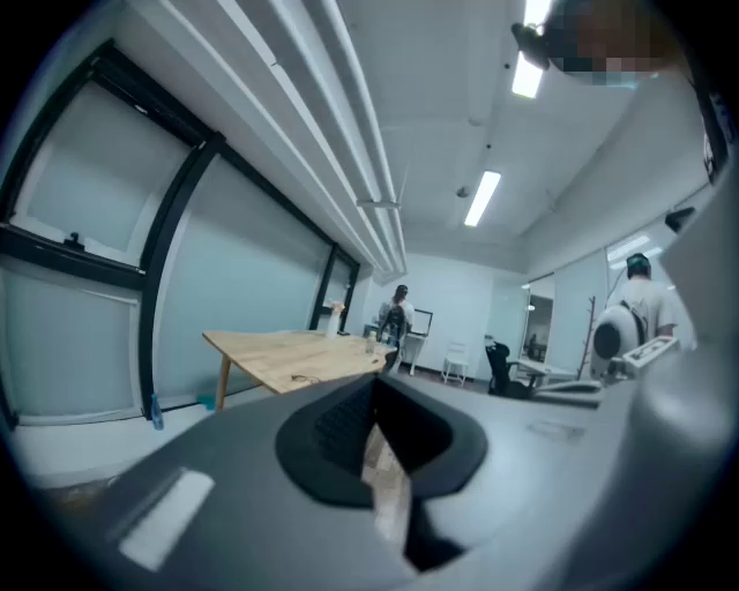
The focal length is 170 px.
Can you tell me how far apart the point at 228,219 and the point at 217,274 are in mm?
380

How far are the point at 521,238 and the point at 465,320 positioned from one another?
2.510m

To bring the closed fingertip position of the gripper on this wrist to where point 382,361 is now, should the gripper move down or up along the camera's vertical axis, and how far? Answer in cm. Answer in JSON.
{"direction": "down", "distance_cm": 43.5}

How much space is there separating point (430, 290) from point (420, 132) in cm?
293.6

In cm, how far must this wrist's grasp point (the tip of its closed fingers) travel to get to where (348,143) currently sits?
129.3

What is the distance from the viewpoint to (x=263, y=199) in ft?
3.863

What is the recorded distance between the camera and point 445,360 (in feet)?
11.024

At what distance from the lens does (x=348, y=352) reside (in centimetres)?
115.2

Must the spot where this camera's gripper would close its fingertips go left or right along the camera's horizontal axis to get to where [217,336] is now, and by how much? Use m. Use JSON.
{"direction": "left", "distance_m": 0.768}

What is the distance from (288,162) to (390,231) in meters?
1.627

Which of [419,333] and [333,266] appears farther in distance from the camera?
[419,333]

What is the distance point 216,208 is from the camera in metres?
0.851

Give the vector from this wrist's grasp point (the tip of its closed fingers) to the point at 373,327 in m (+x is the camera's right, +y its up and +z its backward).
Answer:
(0.033, -0.666, -3.157)

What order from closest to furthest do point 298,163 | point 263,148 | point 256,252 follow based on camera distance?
point 263,148 < point 298,163 < point 256,252

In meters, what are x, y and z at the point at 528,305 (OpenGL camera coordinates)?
(3.405, -0.345, -3.033)

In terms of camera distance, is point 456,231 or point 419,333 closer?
point 419,333

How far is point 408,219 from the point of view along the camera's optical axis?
4019mm

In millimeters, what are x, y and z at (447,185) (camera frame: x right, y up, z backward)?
(1299, 1787, -2589)

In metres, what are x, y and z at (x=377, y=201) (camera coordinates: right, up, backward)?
(0.051, 0.806, -1.493)

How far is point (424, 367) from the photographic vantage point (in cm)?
343.7

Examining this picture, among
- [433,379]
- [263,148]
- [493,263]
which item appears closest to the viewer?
[263,148]

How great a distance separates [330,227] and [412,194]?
2107mm

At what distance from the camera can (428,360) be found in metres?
3.449

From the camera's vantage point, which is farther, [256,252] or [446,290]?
[446,290]

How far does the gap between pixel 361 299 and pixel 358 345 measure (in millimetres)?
1591

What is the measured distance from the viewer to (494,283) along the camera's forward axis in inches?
134.43

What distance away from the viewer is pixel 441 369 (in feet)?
10.954
